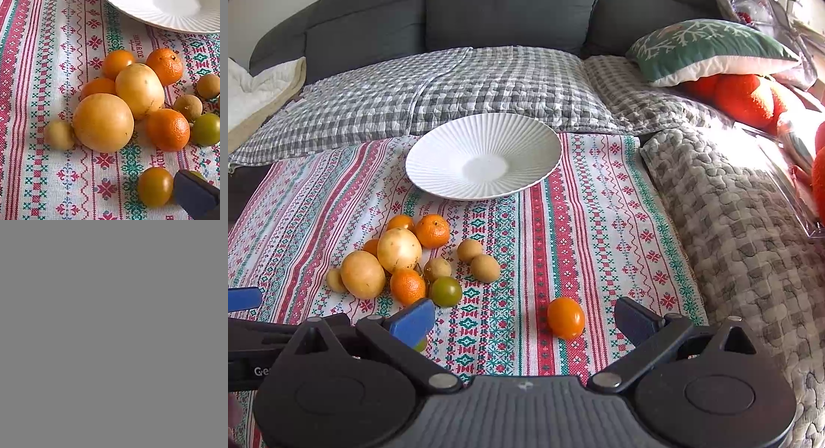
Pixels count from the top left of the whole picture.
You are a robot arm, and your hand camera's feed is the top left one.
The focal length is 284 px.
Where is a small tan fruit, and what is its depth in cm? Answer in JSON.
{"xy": [58, 135], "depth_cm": 23.0}
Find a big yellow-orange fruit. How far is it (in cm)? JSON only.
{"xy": [102, 122], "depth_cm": 21.7}
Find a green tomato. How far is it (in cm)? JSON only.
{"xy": [207, 129], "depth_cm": 22.3}
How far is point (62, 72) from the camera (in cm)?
28.7
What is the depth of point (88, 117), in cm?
22.0
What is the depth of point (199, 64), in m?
0.287
